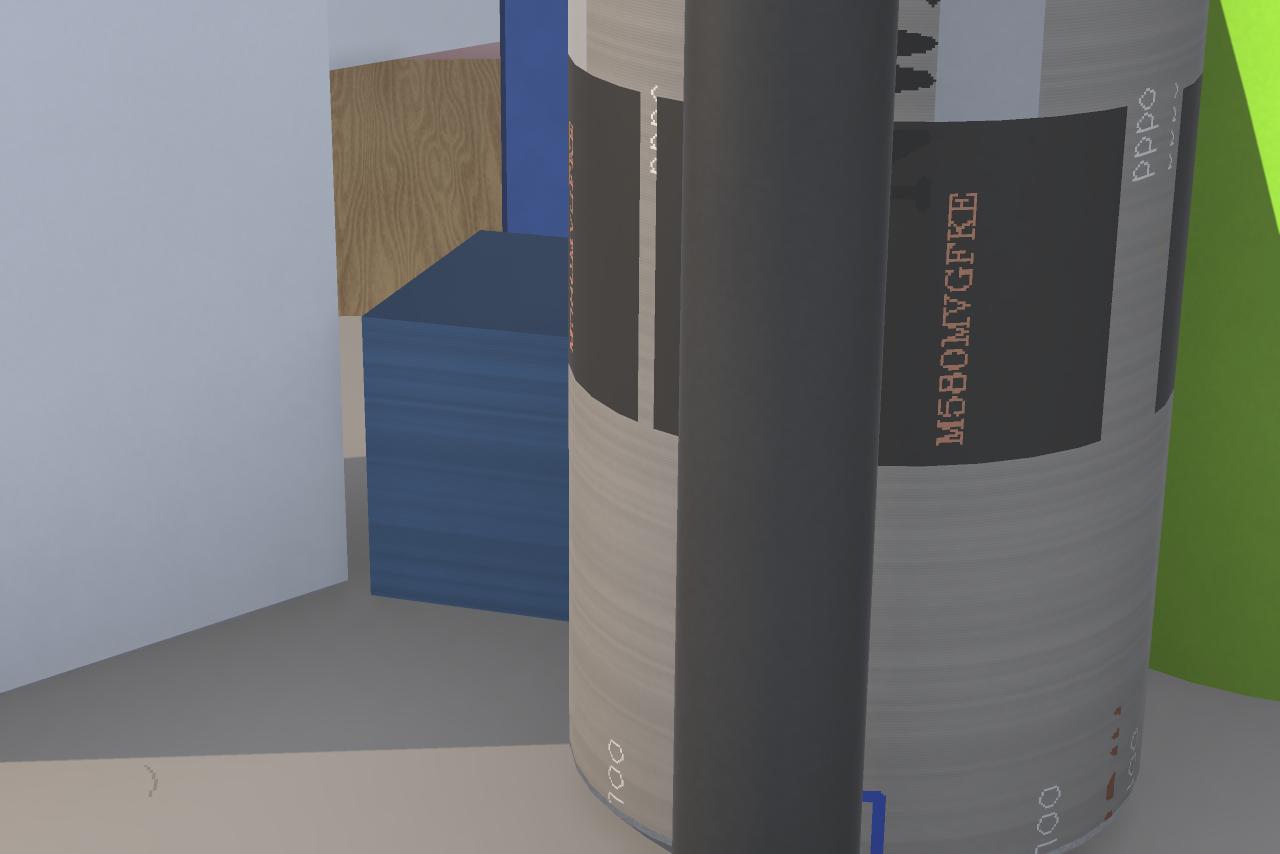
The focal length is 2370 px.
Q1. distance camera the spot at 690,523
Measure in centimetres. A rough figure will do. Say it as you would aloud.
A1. Twenty-one centimetres

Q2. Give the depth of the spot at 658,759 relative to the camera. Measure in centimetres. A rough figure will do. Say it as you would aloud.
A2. Twenty-five centimetres

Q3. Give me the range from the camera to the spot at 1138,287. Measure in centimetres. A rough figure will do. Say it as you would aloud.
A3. Twenty-three centimetres

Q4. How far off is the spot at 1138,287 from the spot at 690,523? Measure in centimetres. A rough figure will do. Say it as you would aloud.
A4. Six centimetres

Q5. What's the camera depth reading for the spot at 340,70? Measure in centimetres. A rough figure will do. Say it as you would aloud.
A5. Four hundred fifty centimetres

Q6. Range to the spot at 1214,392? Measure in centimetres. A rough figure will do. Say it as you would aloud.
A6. Twenty-nine centimetres

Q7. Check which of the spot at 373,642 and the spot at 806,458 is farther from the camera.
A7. The spot at 373,642

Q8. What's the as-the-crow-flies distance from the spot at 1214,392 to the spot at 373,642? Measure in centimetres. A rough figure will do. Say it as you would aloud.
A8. Eleven centimetres

